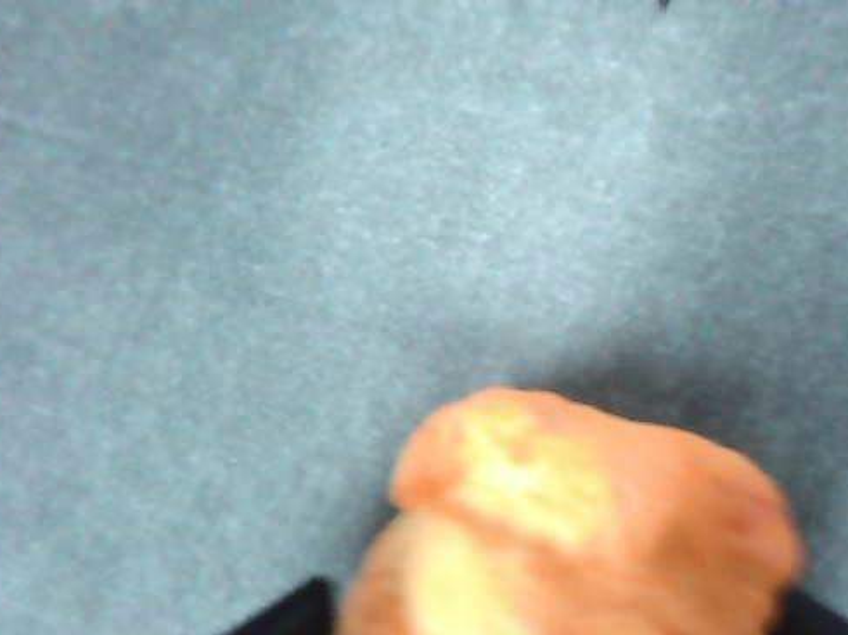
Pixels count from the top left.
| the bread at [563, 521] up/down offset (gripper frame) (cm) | up: 2.4 |
